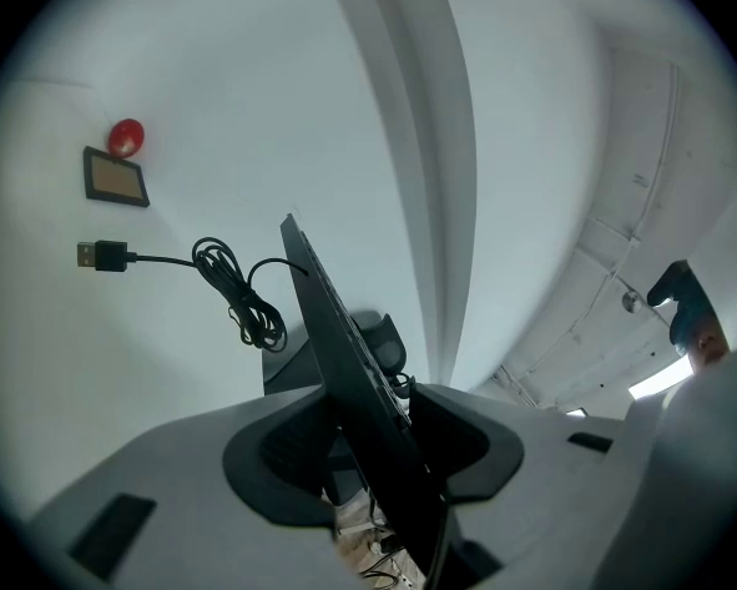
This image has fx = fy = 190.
**Question:** What's the distance from my viewpoint to pixel [289, 142]?
(A) 60.3 centimeters
(B) 32.6 centimeters
**Answer:** B

**Question:** What is the Euclidean distance between pixel [328, 218] and pixel [289, 142]?
(A) 11.8 centimeters
(B) 20.5 centimeters
**Answer:** B

**Question:** what is distance of pixel [336, 271] to the camera
(A) 58.2 centimeters
(B) 14.0 centimeters
(C) 6.8 centimeters
(D) 28.5 centimeters
**Answer:** A

**Question:** Can you tell me whether pixel [423, 250] or pixel [237, 183] is closer to the camera?
(A) pixel [237, 183]
(B) pixel [423, 250]
**Answer:** A

